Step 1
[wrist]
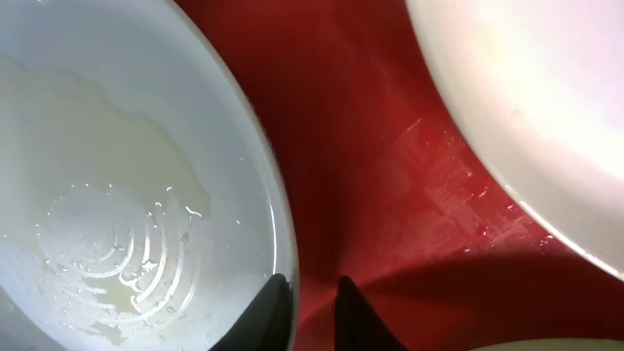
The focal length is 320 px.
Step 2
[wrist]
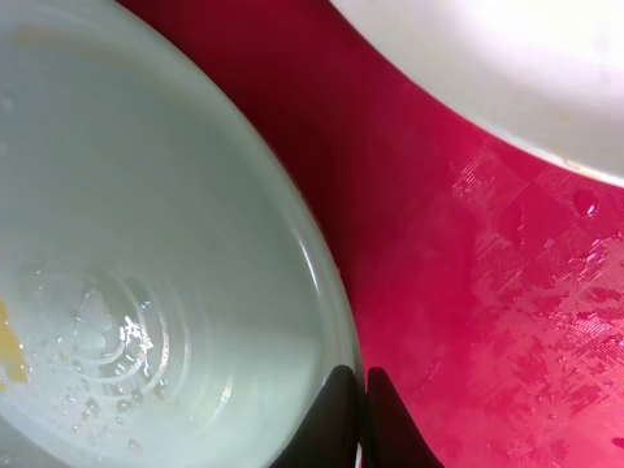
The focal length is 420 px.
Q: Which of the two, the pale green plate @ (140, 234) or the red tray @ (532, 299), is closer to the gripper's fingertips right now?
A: red tray
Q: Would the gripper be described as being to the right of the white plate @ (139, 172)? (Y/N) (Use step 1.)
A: Y
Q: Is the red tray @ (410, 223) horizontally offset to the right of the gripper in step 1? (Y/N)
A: Y
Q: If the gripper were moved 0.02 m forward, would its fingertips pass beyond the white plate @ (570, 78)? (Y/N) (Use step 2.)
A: Y
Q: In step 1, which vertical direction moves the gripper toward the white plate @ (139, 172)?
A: up
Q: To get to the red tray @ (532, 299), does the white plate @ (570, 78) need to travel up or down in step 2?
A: down
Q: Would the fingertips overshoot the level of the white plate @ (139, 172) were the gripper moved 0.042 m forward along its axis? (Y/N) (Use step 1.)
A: Y
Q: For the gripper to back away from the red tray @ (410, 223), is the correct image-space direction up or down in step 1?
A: down
